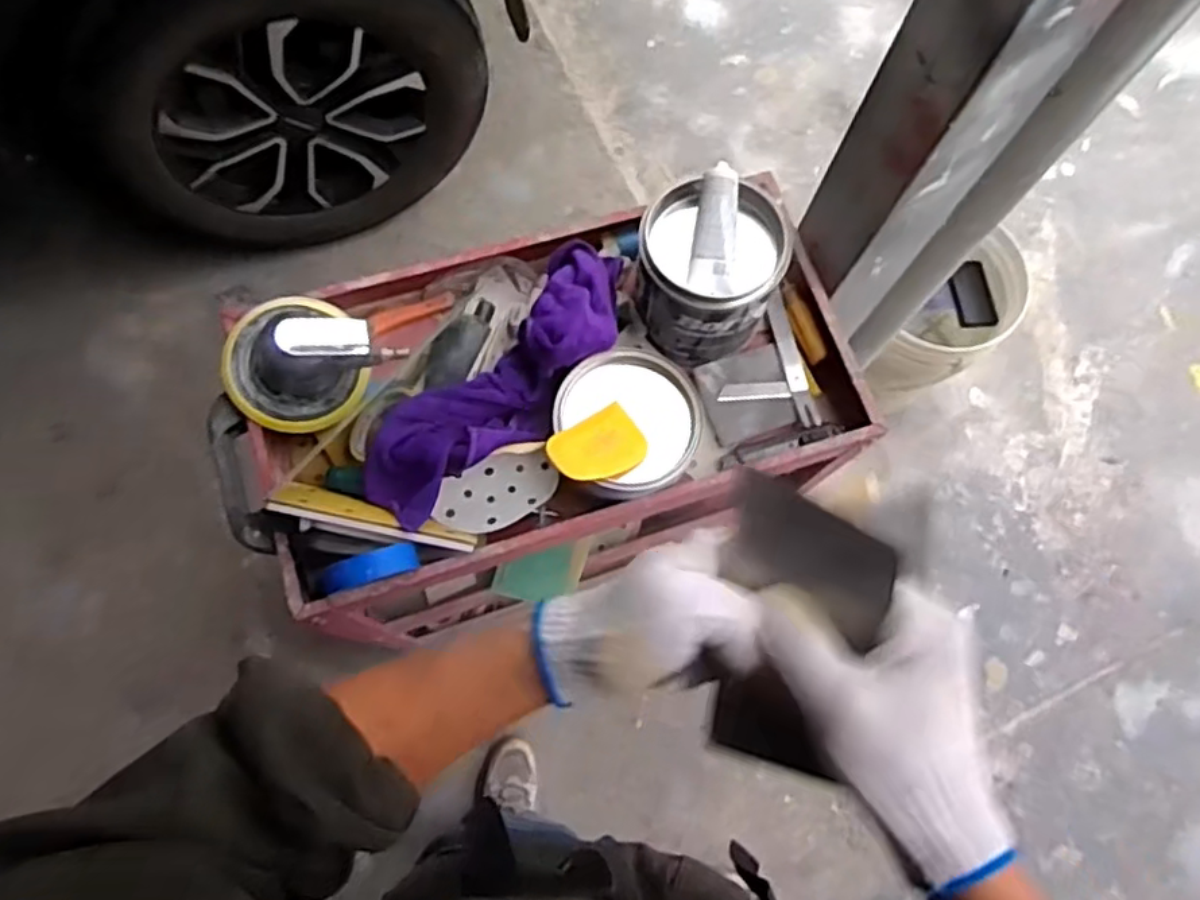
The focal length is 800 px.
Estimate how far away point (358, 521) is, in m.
0.770
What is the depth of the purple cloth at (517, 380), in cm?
83.3
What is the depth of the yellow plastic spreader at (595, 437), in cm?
81.3
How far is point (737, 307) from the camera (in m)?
0.817
